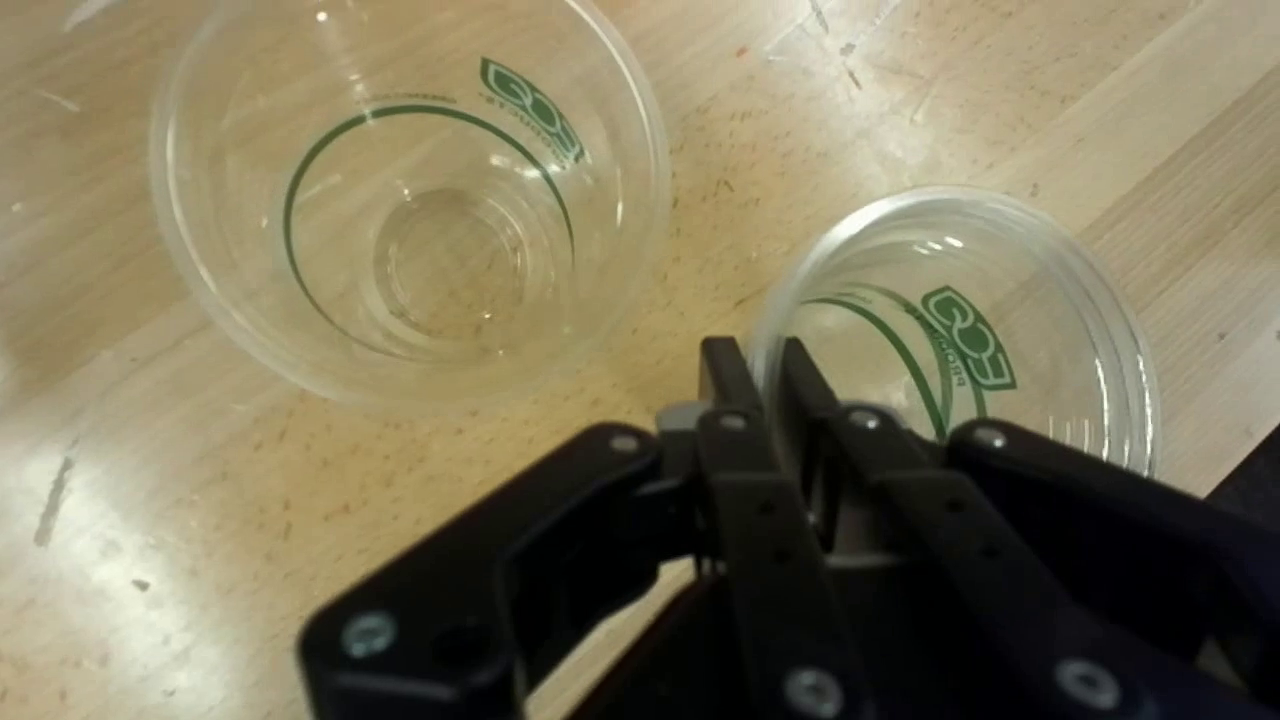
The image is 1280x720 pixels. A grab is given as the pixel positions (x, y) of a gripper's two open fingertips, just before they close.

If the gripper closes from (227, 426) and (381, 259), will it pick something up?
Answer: Yes

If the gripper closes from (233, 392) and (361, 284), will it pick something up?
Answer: Yes

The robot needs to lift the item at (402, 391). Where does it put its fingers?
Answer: [[250, 394], [356, 283]]

